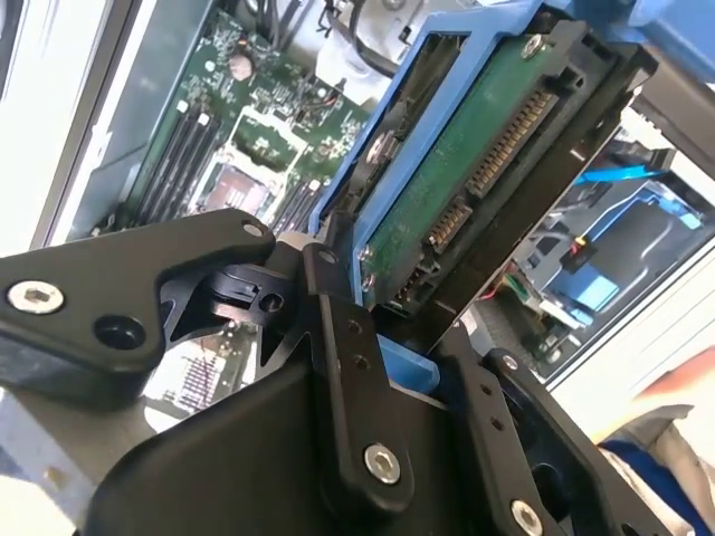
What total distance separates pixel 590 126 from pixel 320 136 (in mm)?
362

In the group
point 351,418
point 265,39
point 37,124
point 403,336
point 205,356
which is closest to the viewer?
point 351,418

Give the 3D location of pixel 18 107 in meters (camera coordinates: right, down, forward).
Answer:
(-0.331, -0.160, 0.427)

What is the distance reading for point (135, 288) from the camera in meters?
0.071

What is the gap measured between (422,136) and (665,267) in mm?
321

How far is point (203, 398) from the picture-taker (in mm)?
541

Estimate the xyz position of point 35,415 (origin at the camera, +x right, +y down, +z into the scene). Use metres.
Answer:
(-0.042, 0.019, 0.057)

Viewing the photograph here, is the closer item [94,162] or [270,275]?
[270,275]

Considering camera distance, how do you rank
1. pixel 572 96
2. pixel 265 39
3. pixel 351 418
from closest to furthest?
pixel 351 418, pixel 572 96, pixel 265 39

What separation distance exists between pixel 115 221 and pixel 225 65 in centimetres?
19.4

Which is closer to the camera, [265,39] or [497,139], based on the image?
[497,139]

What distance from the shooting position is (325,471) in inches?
2.48

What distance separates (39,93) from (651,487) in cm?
121.7

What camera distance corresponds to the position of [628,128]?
0.286m

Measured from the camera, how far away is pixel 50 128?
0.438m

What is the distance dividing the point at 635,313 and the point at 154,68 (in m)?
0.413

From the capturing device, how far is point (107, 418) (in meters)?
0.062

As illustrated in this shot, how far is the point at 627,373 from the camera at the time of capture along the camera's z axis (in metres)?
0.619

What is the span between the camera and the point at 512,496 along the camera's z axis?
7.1cm

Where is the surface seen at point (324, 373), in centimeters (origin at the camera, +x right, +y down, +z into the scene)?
(-0.6, 1.8, 7.6)

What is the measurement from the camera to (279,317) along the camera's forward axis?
0.345 ft

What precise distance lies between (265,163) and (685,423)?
118.2 cm

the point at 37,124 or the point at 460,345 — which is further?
the point at 37,124
